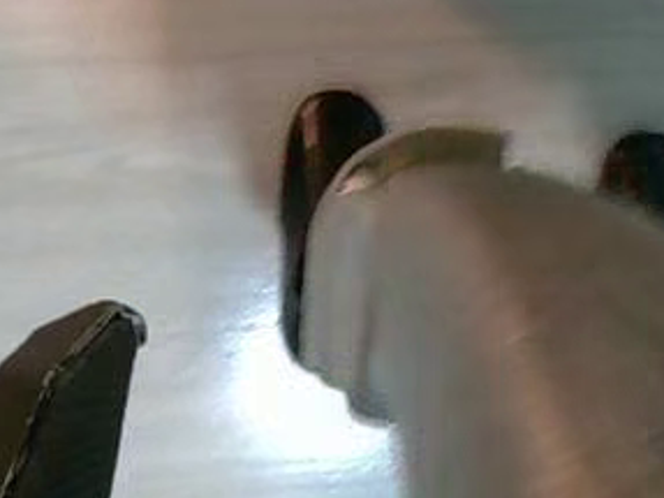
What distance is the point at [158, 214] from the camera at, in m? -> 0.618 m
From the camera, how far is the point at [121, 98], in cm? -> 59.8 cm
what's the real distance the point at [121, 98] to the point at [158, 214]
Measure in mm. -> 77 mm
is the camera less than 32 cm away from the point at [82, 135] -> no
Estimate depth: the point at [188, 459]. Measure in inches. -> 25.7 in
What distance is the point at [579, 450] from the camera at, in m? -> 0.136 m
